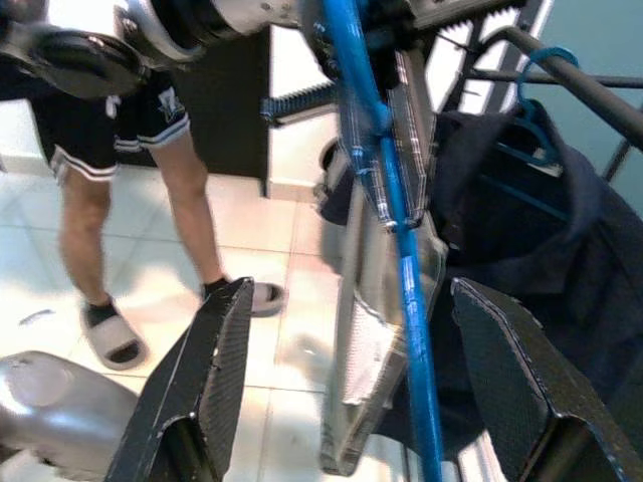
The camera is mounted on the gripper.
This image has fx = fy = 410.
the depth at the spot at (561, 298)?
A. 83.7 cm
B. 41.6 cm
B
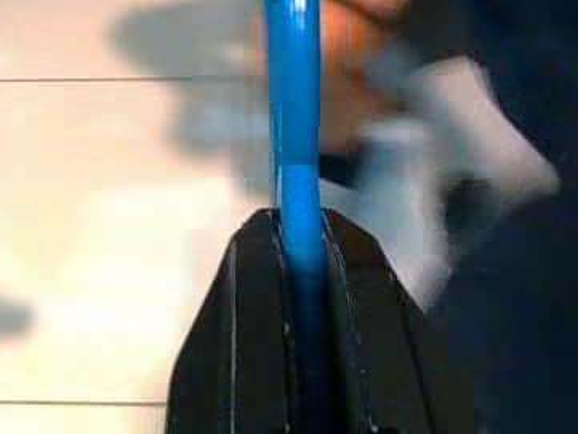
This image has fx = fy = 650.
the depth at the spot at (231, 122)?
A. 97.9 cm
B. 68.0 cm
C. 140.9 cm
A
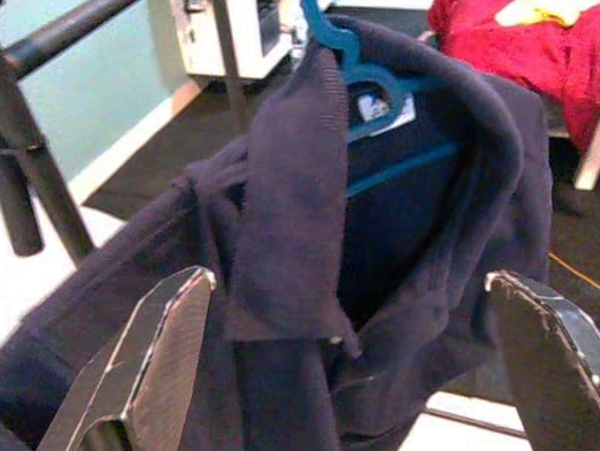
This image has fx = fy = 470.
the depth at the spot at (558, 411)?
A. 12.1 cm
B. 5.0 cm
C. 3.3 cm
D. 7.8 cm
D
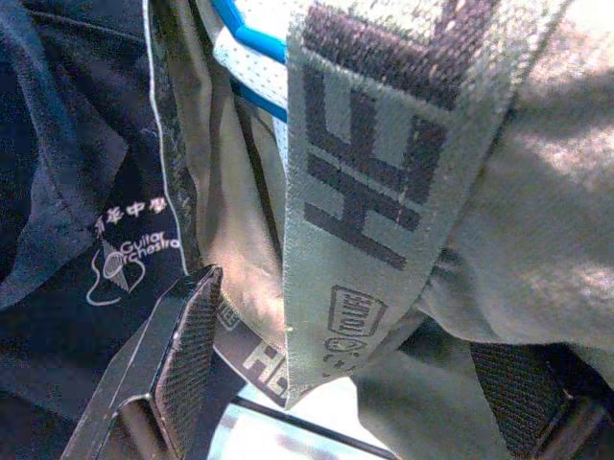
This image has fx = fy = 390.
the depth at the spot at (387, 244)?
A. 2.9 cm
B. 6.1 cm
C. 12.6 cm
B
